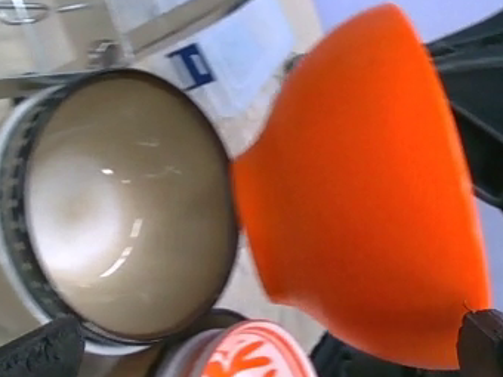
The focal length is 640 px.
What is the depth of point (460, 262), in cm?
14.8
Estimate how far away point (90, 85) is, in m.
0.251
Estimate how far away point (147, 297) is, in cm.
27.9
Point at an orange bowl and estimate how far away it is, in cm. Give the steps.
Location: (358, 215)
Endpoints: (310, 54), (408, 364)
Size in the image = √((408 - 310)² + (364 - 54)²) = 325 px
True size ≈ 8.7 cm
Distance from the camera = focal length · true size / size in the image = 640 · 8.7 / 325 = 17.1 cm
